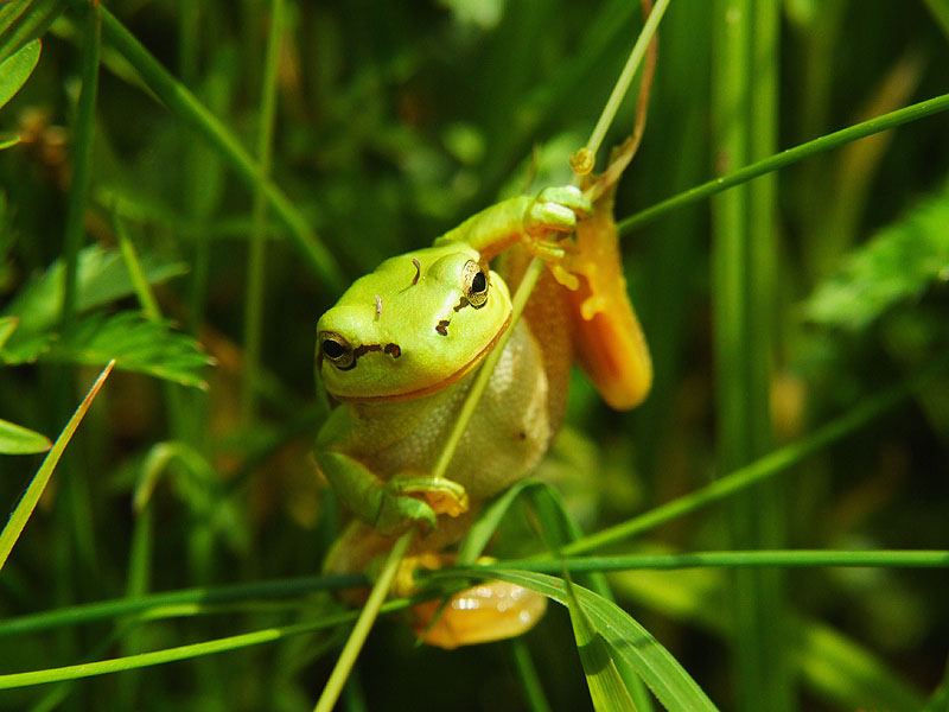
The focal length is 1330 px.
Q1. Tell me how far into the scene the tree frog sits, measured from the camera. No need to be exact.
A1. Looks like 10 cm.

